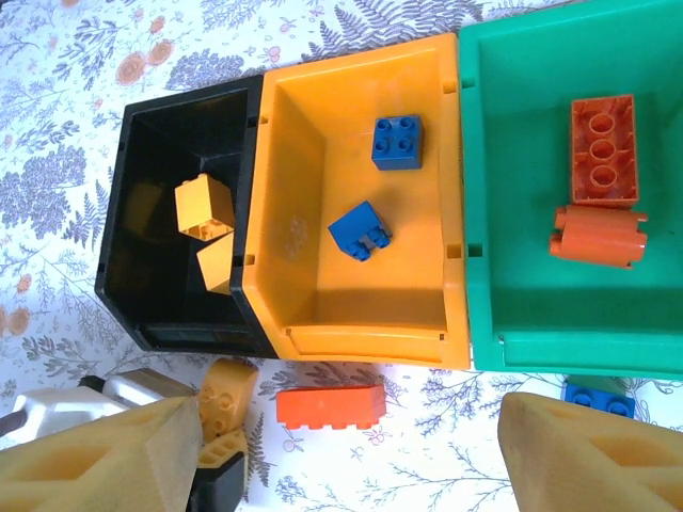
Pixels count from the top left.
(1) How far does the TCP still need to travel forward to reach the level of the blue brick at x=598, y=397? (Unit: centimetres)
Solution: Approximately 9.3 cm.
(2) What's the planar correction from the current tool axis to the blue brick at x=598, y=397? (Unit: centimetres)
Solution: Right: 13.2 cm, then down: 8.6 cm.
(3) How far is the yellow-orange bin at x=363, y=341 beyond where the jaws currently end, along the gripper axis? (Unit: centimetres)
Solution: Approximately 12.8 cm.
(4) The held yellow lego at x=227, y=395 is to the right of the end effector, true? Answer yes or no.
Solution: No.
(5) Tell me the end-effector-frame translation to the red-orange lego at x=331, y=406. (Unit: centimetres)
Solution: Left: 0.8 cm, then down: 11.8 cm, then forward: 12.1 cm.
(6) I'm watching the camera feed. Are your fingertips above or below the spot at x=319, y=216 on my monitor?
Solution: Below.
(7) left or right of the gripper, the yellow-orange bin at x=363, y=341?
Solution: Right.
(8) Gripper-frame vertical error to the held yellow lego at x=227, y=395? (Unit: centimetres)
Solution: Down: 13.5 cm.
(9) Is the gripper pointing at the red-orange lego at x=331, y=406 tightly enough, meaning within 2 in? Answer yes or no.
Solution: No.
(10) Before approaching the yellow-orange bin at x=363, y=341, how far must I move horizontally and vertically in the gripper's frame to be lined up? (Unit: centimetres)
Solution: Right: 1.1 cm, then down: 7.6 cm.
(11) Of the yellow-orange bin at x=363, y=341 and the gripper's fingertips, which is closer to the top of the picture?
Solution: The yellow-orange bin at x=363, y=341.
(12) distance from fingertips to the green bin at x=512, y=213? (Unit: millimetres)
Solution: Approximately 211 mm.
